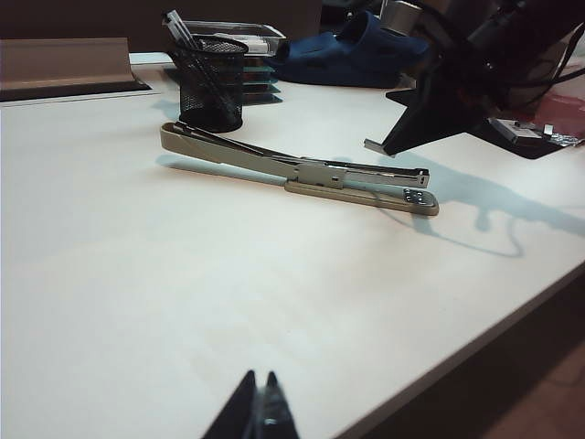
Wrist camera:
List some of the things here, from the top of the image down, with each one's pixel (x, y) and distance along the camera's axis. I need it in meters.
clear plastic box: [260, 39], 0.671 m
stacked plastic tray: [262, 41], 0.668 m
blue clog shoe: [364, 54], 0.746 m
black mesh pen holder: [211, 85], 0.511 m
beige stapler: [369, 185], 0.440 m

